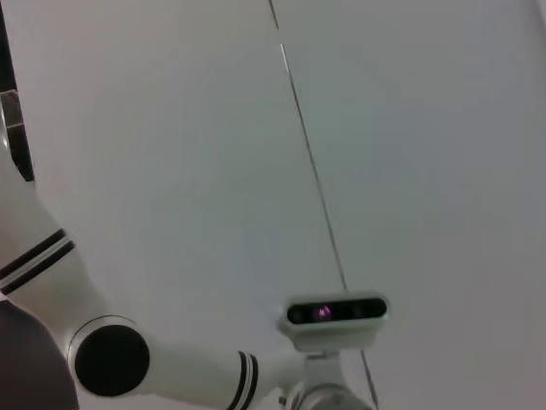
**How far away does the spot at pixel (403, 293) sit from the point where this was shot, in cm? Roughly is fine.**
82

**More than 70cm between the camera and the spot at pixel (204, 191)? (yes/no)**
yes

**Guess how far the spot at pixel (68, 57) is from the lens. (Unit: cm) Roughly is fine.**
89

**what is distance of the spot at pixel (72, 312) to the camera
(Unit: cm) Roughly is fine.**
46

